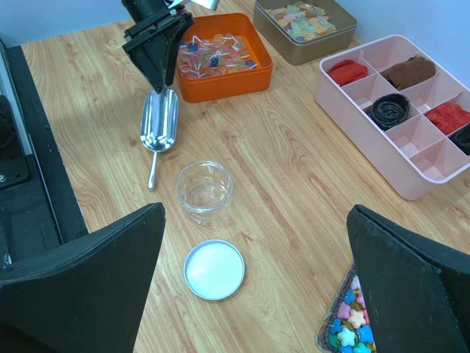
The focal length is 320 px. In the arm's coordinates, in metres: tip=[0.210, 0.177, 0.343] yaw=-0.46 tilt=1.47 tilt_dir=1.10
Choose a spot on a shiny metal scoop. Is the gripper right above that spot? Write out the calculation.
Shiny metal scoop: at (160, 113)
Going straight down, the gripper lands at: (223, 322)
Gap right in the picture ≈ -0.126 m
Gap up in the picture ≈ 0.307 m
Picture right, in the arm's axes = (cos(yaw), sin(yaw)) = (cos(-0.46), sin(-0.46)) = (0.896, -0.444)
Picture up, in the arm's axes = (-sin(yaw), cos(yaw)) = (0.444, 0.896)
Move = gap right × picture right + gap up × picture up = -0.126 × (0.896, -0.444) + 0.307 × (0.444, 0.896) = (0.023, 0.331) m
New position = tip + move = (0.210, 0.177) + (0.023, 0.331) = (0.233, 0.508) m
Length of the move = √(0.023² + 0.331²) = 0.332 m
Lined up (within 0.02 m)? 0.332 ≥ 0.02, so no
